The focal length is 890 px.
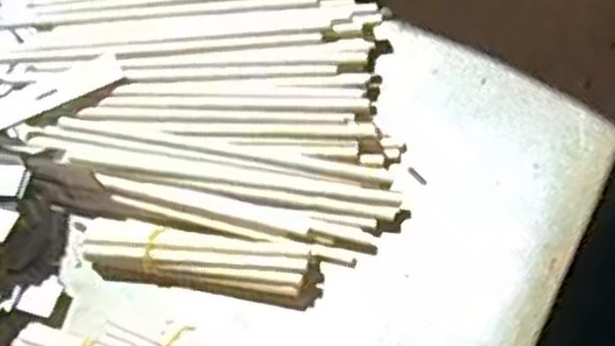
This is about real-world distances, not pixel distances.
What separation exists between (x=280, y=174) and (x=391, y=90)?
6.9 centimetres

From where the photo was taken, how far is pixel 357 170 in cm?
39.4

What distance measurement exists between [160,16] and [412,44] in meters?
0.120

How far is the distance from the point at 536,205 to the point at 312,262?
4.01 inches

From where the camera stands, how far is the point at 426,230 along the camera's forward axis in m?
0.392

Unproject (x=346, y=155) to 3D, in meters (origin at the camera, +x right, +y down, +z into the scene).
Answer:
(0.018, -0.008, 0.393)

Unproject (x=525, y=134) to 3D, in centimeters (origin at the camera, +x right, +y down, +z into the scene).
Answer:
(10.0, -1.8, 39.8)

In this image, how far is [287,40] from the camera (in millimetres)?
411

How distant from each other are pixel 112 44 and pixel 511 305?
0.217m

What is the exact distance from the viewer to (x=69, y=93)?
406 mm

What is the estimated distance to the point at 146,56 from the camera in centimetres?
41.3

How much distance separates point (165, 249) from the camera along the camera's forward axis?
0.392 metres

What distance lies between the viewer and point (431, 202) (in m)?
0.396

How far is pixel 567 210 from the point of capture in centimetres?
38.3

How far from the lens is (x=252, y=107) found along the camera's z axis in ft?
1.331

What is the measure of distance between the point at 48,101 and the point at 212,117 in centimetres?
7.2

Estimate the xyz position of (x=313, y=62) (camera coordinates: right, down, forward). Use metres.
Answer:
(0.003, -0.050, 0.407)

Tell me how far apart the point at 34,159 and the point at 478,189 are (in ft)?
0.640
